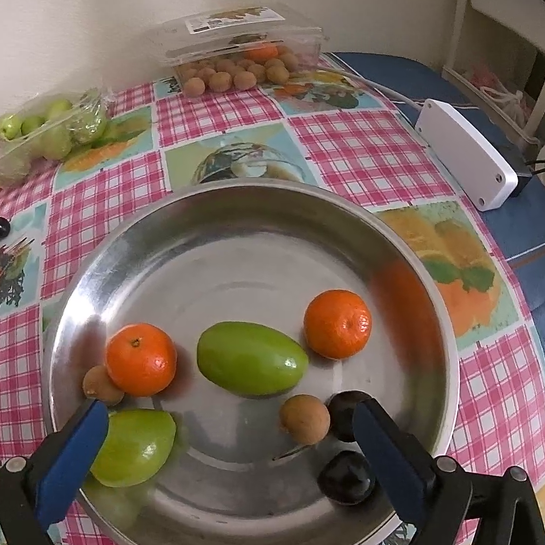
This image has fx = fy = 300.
Q: From this vantage point, how far off is the oblong green fruit seen at [247, 358]? Reply in plain English.
A: It's roughly 5.6 inches from the lens.
Q: From this vantage point, how far off is the round metal tray seen at [228, 514]? Reply in plain English.
A: It's roughly 5.6 inches from the lens.
Q: From this vantage point, how far off is the small brown fruit seen at [220, 81]? Reply in plain English.
A: It's roughly 10.4 inches from the lens.
Q: Tell me how long the oblong green fruit seen at [247, 358] is, end to end. Reply in plain English.
A: It comes to about 2.2 inches.
